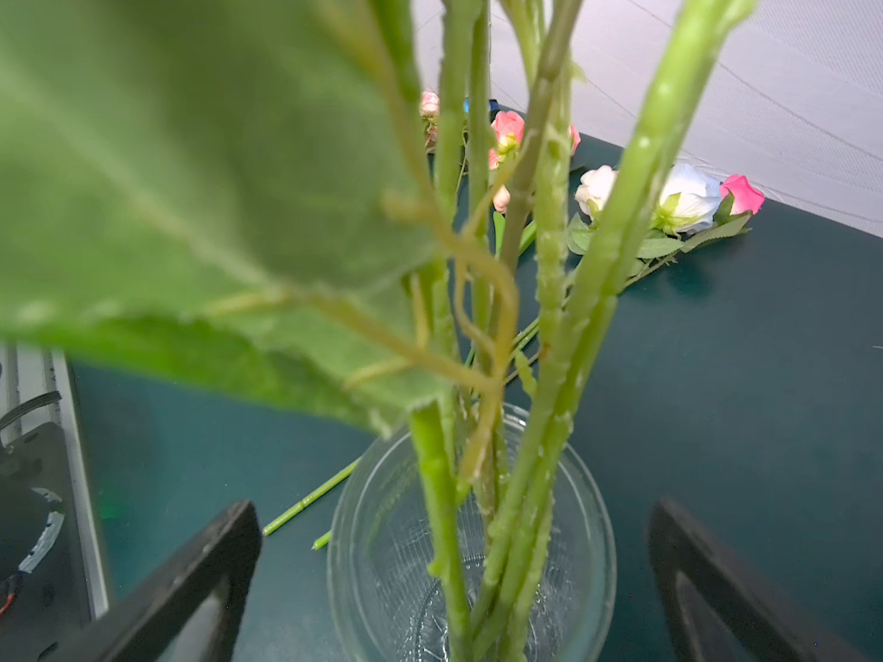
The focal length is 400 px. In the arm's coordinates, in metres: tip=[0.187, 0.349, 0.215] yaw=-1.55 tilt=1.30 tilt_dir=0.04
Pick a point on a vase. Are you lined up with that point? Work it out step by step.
Vase: at (387, 604)
Spot straight below the gripper: below the picture
Offset right in the picture ≈ -0.054 m
Offset up in the picture ≈ 0.031 m
Picture right, in the arm's axes = (cos(yaw), sin(yaw)) = (cos(-1.55), sin(-1.55)) = (0.021, -1.000)
Picture up, in the arm's axes = (-sin(yaw), cos(yaw)) = (1.000, 0.021)
Move = offset right × picture right + offset up × picture up = -0.054 × (0.021, -1.000) + 0.031 × (1.000, 0.021) = (0.030, 0.055) m
Goal = tip + move = (0.187, 0.349) + (0.030, 0.055) = (0.217, 0.404) m
Distance to move = √(0.030² + 0.055²) = 0.063 m
Lined up (within 0.02 m)? 0.063 ≥ 0.02, so no
